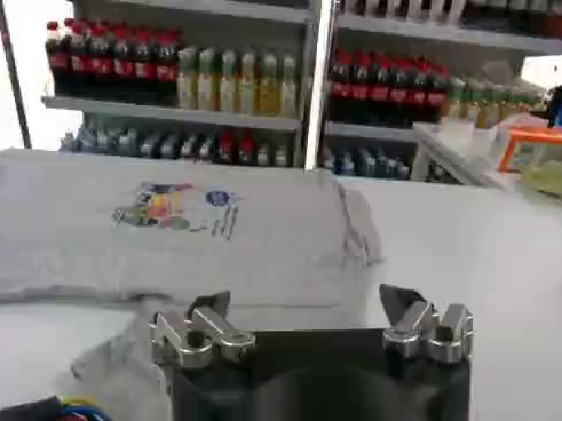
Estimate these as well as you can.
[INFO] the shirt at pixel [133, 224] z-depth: 18.1 in.
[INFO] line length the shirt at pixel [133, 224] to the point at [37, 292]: 5.6 in.
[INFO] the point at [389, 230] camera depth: 20.0 in.
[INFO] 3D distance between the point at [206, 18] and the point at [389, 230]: 55.1 in.
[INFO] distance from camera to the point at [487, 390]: 11.0 in.
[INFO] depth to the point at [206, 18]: 61.5 in.
